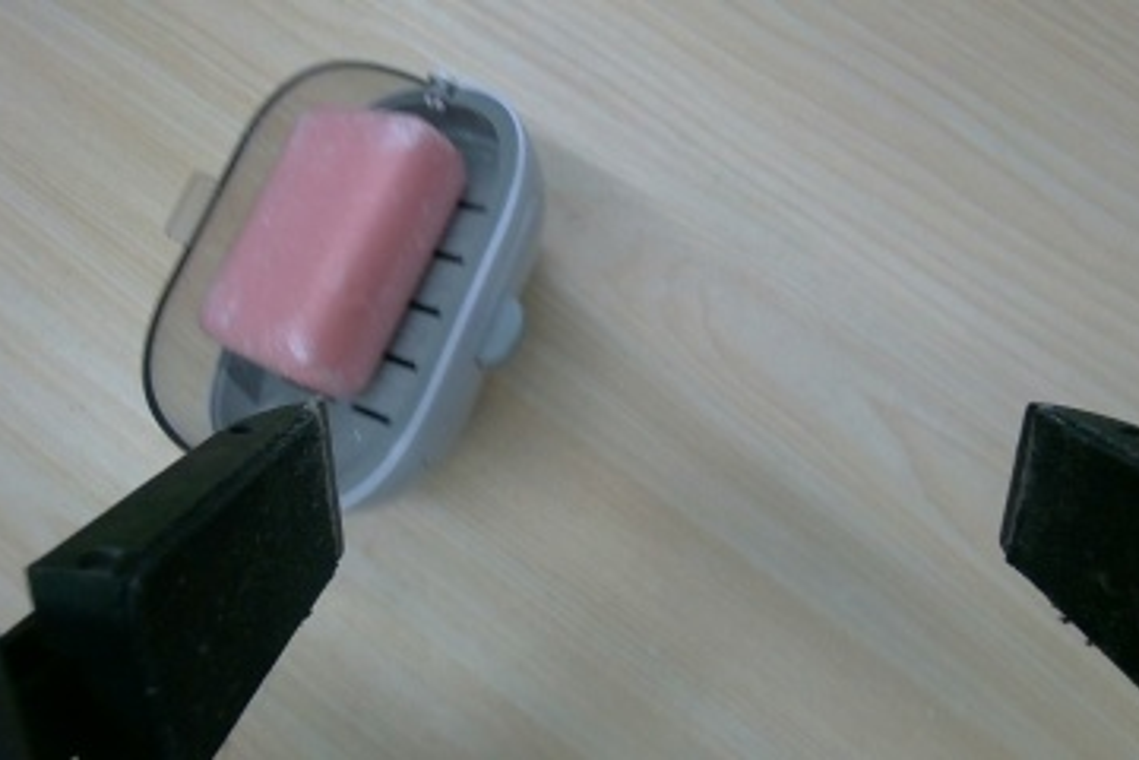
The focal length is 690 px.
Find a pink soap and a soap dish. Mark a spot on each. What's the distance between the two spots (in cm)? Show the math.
Pink soap: at (346, 223), depth ~ 17.9 cm
Soap dish: at (400, 422), depth ~ 18.3 cm
Offset across the image ~ 5.4 cm
Depth offset = 18.3 - 17.9 = 0.4 cm
Total distance = sqrt(offset across the image**2 + depth offset**2) = sqrt(5.4**2 + 0.4**2) = 5.4 cm
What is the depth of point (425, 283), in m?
0.20
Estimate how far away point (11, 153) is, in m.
0.25
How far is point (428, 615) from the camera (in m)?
0.22
